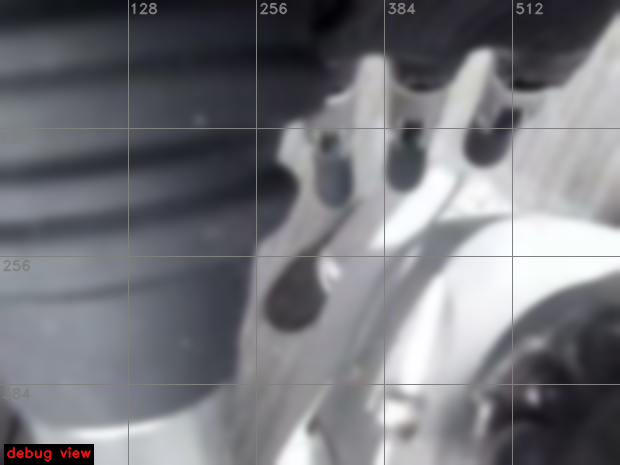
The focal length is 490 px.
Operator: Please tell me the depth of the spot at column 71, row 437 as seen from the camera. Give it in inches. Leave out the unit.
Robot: 2.3
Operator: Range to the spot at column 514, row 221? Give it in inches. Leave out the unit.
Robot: 4.9
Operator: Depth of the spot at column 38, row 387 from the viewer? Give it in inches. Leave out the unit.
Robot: 2.2
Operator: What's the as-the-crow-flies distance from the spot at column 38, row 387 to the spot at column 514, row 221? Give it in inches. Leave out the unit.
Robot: 4.3
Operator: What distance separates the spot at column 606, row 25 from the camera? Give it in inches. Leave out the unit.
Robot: 4.2
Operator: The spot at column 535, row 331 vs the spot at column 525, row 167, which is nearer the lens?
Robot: spot at column 535, row 331
